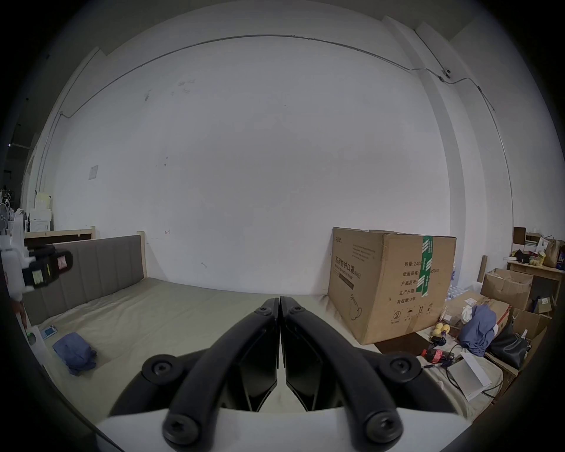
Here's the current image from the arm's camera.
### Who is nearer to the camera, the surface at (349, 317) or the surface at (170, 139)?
The surface at (349, 317) is nearer the lens.

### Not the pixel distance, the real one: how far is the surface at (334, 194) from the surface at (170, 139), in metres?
Approximately 1.416 m.

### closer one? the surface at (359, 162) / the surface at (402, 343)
The surface at (402, 343), it seems.

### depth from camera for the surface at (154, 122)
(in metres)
Somewhere near 1.065 m.

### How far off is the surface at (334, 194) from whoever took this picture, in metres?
Somewhere near 1.151 m.

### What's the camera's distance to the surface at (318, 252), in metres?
About 1.162 m from the camera.

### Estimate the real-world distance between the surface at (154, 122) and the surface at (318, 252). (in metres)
That's roughly 1.874 m.

